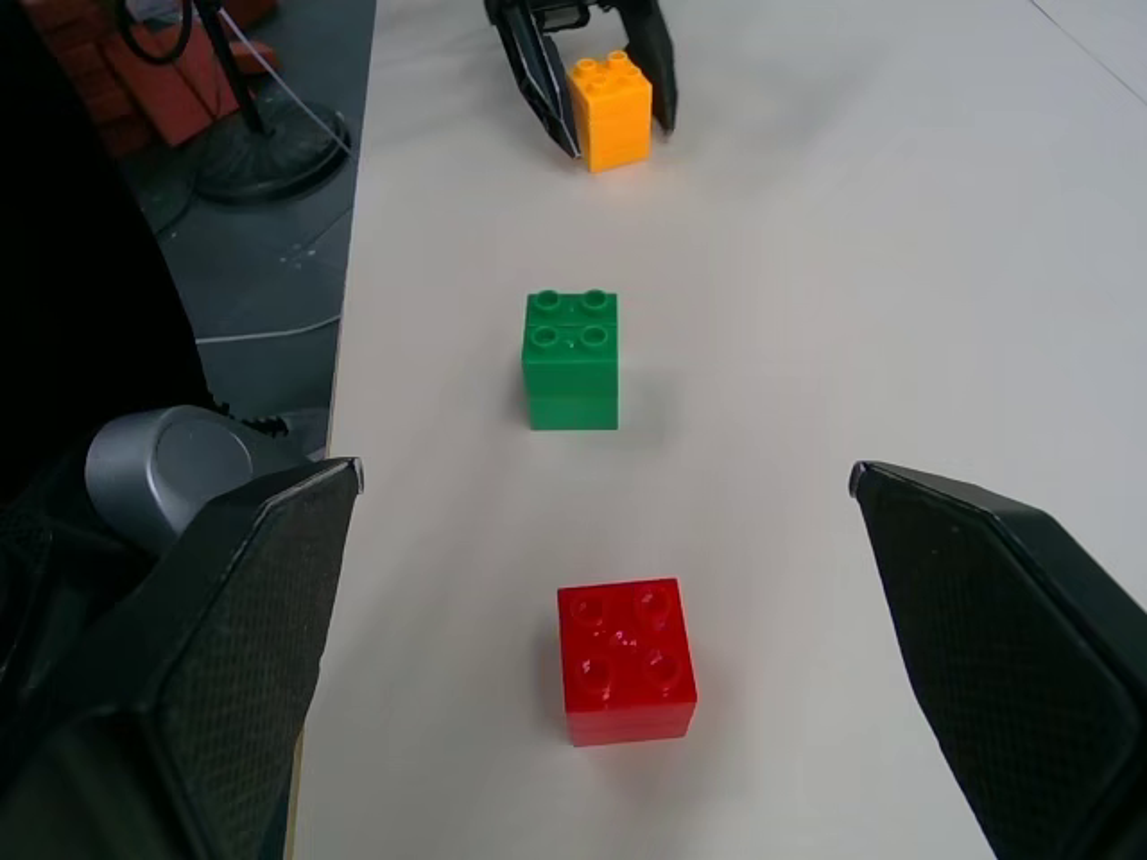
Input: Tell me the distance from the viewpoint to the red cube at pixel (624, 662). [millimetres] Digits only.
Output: 168
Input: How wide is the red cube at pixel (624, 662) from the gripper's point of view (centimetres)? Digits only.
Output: 3.1
